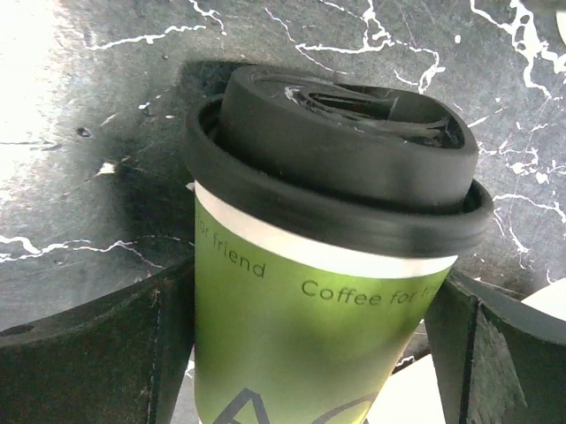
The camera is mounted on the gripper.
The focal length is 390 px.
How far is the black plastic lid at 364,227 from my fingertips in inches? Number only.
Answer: 2.9
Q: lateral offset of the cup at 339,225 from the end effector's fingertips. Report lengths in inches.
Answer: right by 0.4
